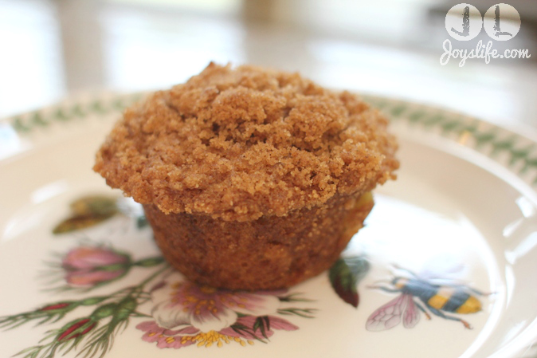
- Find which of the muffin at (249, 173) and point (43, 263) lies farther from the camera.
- point (43, 263)
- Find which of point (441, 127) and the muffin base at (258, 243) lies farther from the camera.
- point (441, 127)
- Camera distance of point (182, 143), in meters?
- 0.189 m
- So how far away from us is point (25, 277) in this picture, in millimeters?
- 202 mm
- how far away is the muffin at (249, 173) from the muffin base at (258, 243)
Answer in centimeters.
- 2.1 cm
